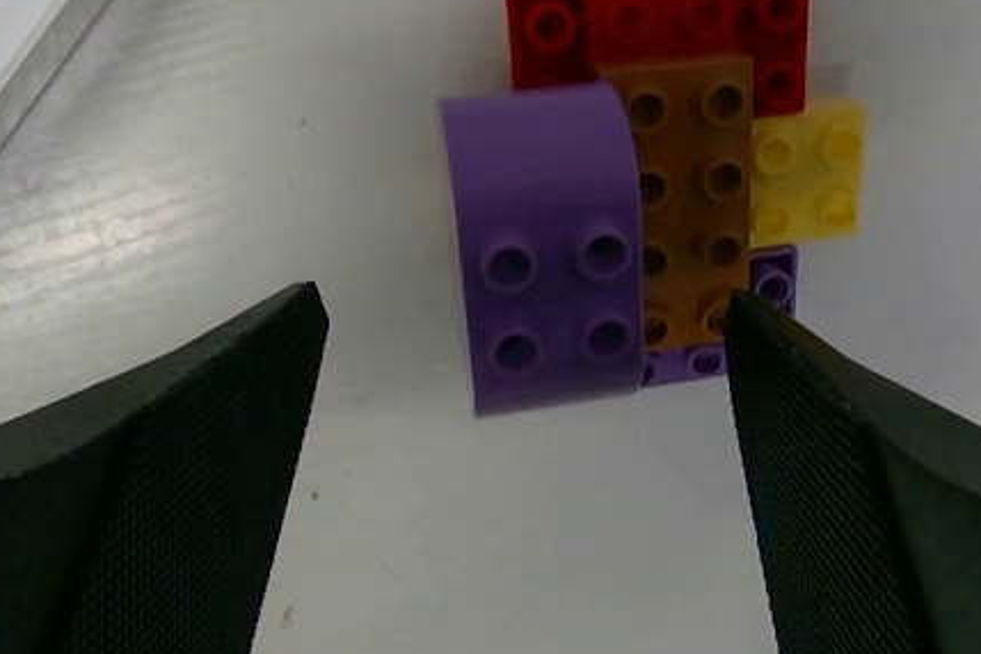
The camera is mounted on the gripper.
Input: Which is safer from a crop that removes the bottom part of the photo, the square yellow brick @ (803,154) or the small purple brick @ (774,268)?
Output: The square yellow brick.
Input: Which side of the image centre is crowded by the square yellow brick @ (803,154), right or left?
Output: Right.
